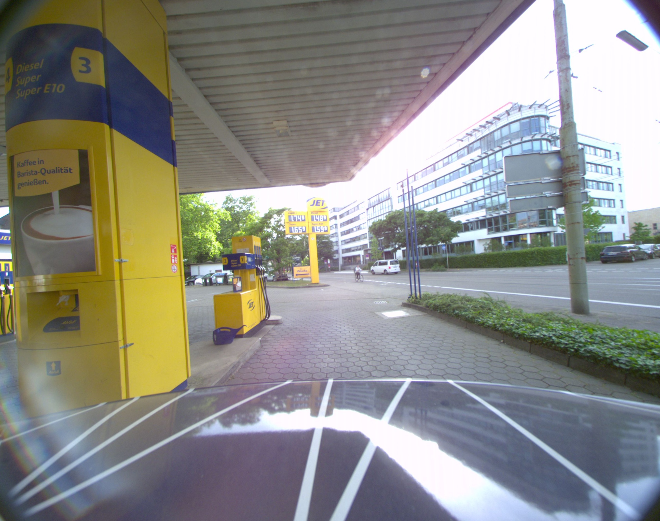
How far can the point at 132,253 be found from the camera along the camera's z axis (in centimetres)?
216

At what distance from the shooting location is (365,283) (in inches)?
830

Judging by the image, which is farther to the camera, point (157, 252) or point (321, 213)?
point (321, 213)

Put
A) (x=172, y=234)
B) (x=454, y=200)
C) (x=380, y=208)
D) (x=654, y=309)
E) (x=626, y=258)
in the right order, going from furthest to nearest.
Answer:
(x=380, y=208), (x=454, y=200), (x=626, y=258), (x=654, y=309), (x=172, y=234)

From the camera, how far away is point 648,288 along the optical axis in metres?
9.53

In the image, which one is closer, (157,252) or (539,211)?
(157,252)

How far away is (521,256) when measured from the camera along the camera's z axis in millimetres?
24664

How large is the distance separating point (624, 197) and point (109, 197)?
75135 millimetres

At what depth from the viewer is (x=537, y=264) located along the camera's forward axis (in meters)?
24.0

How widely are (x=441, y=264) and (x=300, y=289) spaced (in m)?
24.2

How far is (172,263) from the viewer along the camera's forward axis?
106 inches

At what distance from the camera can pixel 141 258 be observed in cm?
226

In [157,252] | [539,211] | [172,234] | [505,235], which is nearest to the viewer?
[157,252]

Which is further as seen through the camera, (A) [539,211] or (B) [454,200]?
(B) [454,200]

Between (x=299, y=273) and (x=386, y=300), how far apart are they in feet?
44.2

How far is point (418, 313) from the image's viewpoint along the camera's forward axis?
730cm

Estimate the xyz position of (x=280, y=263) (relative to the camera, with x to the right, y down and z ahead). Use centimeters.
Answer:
(-555, 4, 2545)

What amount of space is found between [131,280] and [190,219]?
37489mm

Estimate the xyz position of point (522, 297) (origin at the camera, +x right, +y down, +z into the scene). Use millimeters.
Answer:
(8114, 1453, 9829)

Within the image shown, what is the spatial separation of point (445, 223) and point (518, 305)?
24.6 meters

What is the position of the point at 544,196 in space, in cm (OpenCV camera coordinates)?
(573, -178, 622)

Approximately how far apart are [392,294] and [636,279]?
12554mm

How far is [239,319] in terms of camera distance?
15.1 ft
